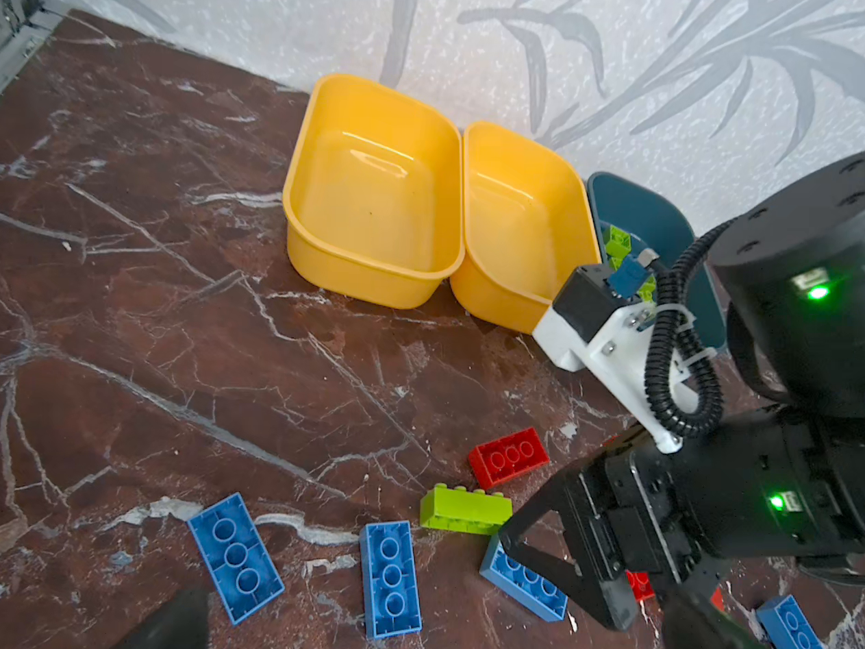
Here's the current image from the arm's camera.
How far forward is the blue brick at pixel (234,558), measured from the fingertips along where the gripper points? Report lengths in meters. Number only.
0.142

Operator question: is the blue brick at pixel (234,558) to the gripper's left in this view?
yes

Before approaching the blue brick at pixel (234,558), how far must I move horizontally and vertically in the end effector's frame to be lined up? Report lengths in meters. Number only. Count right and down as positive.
-0.121, 0.147

